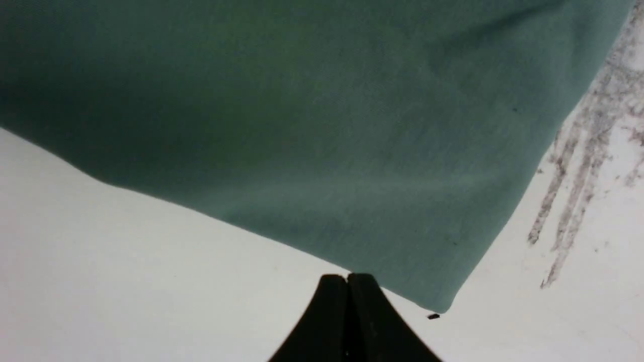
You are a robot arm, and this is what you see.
> How much more depth does the spot at (128, 296) have than the spot at (427, 219), in cm? Answer in JSON.
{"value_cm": 3.9}
> How far away from the viewer does the spot at (22, 293) sit, in cm? Answer in JSON.
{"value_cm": 25.8}
> Can you tell how far the spot at (477, 261) is from the camera, in cm? Answer in JSON.
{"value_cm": 20.8}
